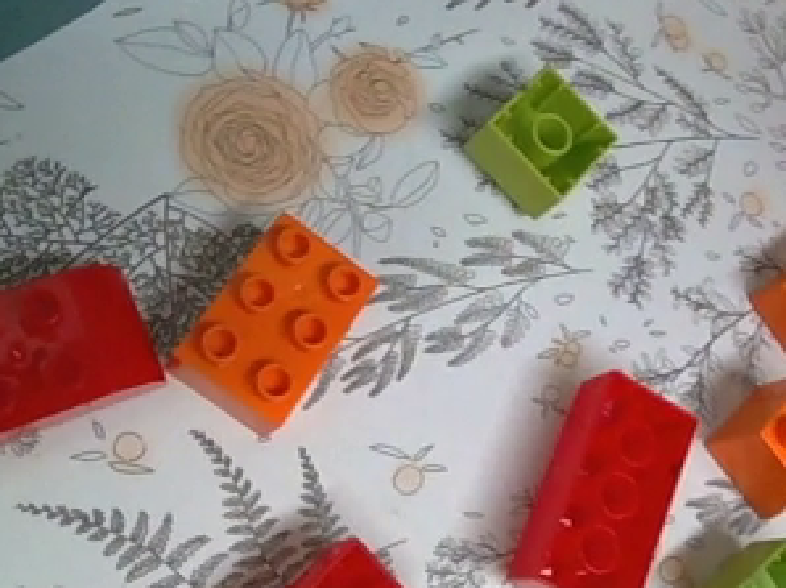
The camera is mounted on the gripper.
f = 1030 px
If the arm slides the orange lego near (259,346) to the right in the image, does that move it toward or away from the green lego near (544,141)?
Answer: toward
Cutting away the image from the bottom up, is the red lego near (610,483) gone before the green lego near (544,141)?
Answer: yes
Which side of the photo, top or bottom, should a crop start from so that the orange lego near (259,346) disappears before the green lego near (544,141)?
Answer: bottom
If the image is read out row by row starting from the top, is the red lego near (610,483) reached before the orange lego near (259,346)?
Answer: no
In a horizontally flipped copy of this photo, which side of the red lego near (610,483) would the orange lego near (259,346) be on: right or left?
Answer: right
